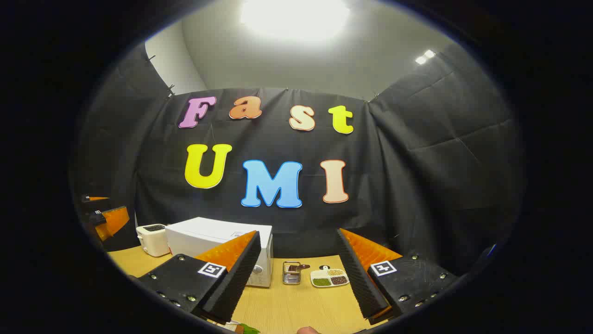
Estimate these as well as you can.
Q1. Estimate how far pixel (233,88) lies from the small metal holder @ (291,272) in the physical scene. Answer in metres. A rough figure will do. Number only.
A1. 1.40

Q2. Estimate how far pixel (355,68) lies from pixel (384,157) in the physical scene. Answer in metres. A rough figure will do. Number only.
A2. 1.79

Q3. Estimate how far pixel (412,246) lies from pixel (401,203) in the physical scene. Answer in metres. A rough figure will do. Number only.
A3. 0.32

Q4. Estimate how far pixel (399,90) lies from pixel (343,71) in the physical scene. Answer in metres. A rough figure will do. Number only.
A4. 1.46

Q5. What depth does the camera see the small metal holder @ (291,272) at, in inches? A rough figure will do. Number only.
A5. 18

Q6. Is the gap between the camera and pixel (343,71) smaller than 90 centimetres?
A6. No

